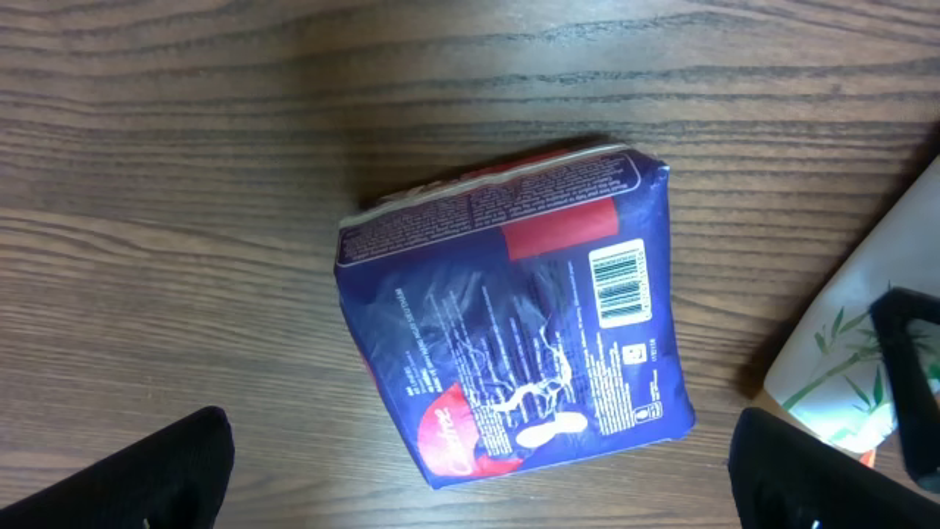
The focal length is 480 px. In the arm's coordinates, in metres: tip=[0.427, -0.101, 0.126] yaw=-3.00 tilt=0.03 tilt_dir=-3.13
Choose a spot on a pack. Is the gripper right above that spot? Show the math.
Pack: at (504, 265)
Where the gripper would land: (463, 268)
Error right in the picture ≈ 0.014 m
Error up in the picture ≈ 0.002 m
Picture right, in the arm's axes = (cos(yaw), sin(yaw)) = (cos(-3.00), sin(-3.00)) = (-0.990, -0.141)
Picture up, in the arm's axes = (-sin(yaw), cos(yaw)) = (0.141, -0.990)
Move = error right × picture right + error up × picture up = 0.014 × (-0.990, -0.141) + 0.002 × (0.141, -0.990) = (-0.014, -0.004) m
New position = tip + move = (0.427, -0.101) + (-0.014, -0.004) = (0.413, -0.105) m
Distance to move = √((-0.014)² + (-0.004)²) = 0.015 m
Lined up (within 0.02 m)? 0.015 < 0.02, so yes
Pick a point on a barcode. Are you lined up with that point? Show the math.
Barcode: at (619, 262)
Where the gripper would land: (463, 268)
Error right in the picture ≈ 0.053 m
Error up in the picture ≈ 0.003 m
Picture right, in the arm's axes = (cos(yaw), sin(yaw)) = (cos(-3.00), sin(-3.00)) = (-0.990, -0.141)
Picture up, in the arm's axes = (-sin(yaw), cos(yaw)) = (0.141, -0.990)
Move = error right × picture right + error up × picture up = 0.053 × (-0.990, -0.141) + 0.003 × (0.141, -0.990) = (-0.052, -0.010) m
New position = tip + move = (0.427, -0.101) + (-0.052, -0.010) = (0.375, -0.111) m
Distance to move = √((-0.052)² + (-0.010)²) = 0.053 m
Lined up (within 0.02 m)? 0.053 ≥ 0.02, so no
